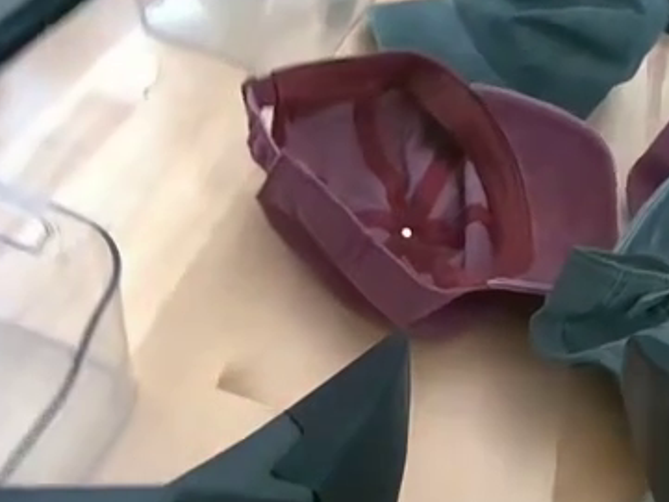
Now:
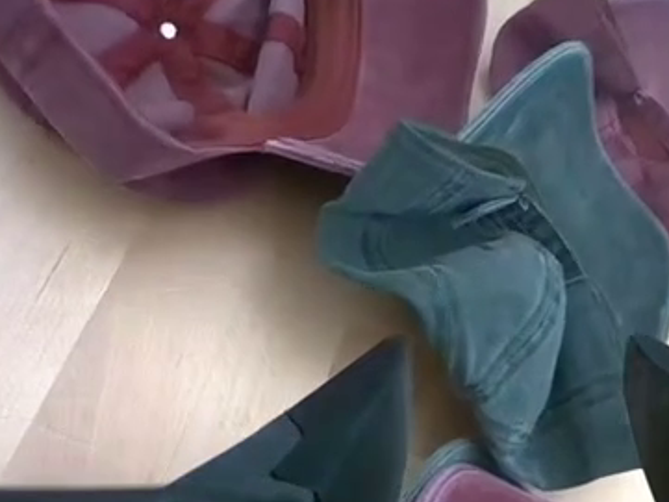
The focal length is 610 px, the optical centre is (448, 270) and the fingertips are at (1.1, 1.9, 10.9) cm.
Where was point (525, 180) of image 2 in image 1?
out of view
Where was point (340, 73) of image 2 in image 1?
[519, 232]
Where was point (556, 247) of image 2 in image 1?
out of view
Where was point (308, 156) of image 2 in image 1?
[515, 285]
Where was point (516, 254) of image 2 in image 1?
out of view
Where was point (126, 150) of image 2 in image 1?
[410, 302]
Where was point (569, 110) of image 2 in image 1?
out of view
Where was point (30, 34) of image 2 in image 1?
[355, 246]
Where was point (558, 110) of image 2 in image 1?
out of view
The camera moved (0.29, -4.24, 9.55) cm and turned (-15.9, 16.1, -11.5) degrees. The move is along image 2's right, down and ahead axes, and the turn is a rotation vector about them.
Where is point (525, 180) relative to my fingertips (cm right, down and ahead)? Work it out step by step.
Same point in image 1: out of view, so can't triangulate
Estimated depth ≈ 29.5 cm
Right of the camera = (x - centre x) × depth / focal length = (525 - 448) × 29.5 / 610 = 3.7 cm
Down from the camera = (y - centre y) × depth / focal length = (180 - 270) × 29.5 / 610 = -4.4 cm
From the fingertips = (right, down, depth) - fingertips = (3.7, -4.4, 29.5) - (1.1, 1.9, 10.9) = (2.6, -6.3, 18.6) cm
If I closed now, would that point be between the fingertips? no
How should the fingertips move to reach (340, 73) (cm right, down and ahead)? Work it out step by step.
Same point in image 1: (519, 232)
Lens distortion: small
With the camera's turn undone = (519, 232) rotated by (15.9, -16.1, 11.5) degrees = (370, 52)
Parallax in x = 370 - 340 = 30 px
Pixels from centre = 370 - 448 = -78 px
Depth = (focal length × move right - pixels from centre × move ahead) / parallax = (610 × 0.29 - (-78) × 9.55) / 30 = (176.9 - (-744.9)) / 30 = 921.8 / 30 = 30.7 cm
Right of the camera = (x - centre x) × depth / focal length = (340 - 448) × 30.7 / 610 = -5.4 cm
Down from the camera = (y - centre y) × depth / focal length = (73 - 270) × 30.7 / 610 = -9.9 cm
From the fingertips = (right, down, depth) - fingertips = (-5.4, -9.9, 30.7) - (1.1, 1.9, 10.9) = (-6.5, -11.8, 19.8) cm
If I closed now, would that point be between the fingertips? no
